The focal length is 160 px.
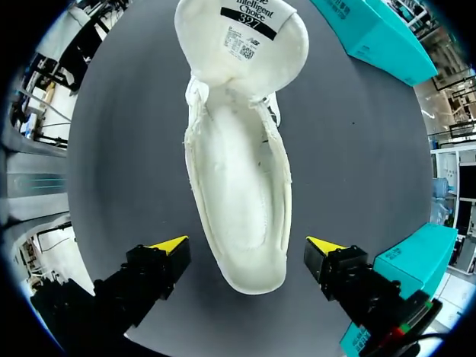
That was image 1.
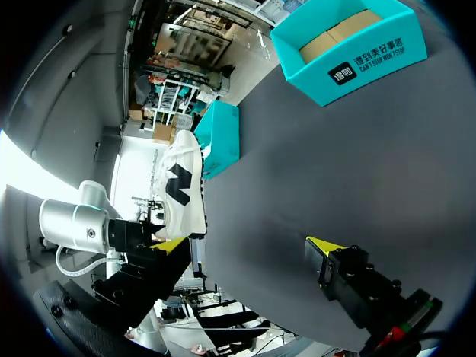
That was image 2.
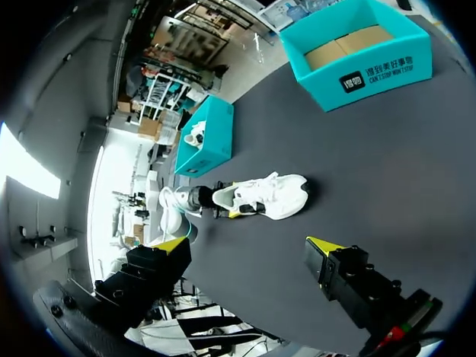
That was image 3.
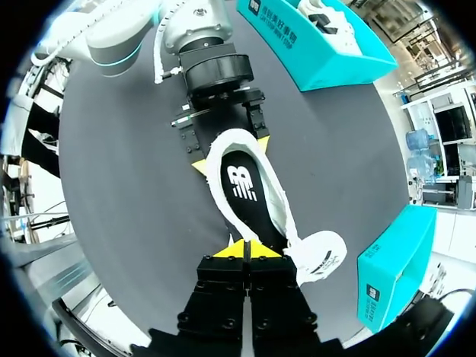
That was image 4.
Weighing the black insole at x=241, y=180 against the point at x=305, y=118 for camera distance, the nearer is the black insole at x=241, y=180.
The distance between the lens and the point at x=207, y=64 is 12 centimeters.
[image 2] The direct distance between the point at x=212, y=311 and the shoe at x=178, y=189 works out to 390 centimeters.
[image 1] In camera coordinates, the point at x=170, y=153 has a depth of 21 centimeters.
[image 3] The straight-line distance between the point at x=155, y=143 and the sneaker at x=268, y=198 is 428 centimeters.
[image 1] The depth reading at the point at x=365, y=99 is 20 centimeters.
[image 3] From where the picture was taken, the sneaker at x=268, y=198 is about 37 centimeters away.
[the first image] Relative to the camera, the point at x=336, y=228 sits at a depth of 20 centimeters.
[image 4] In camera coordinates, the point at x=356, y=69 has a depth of 20 centimeters.
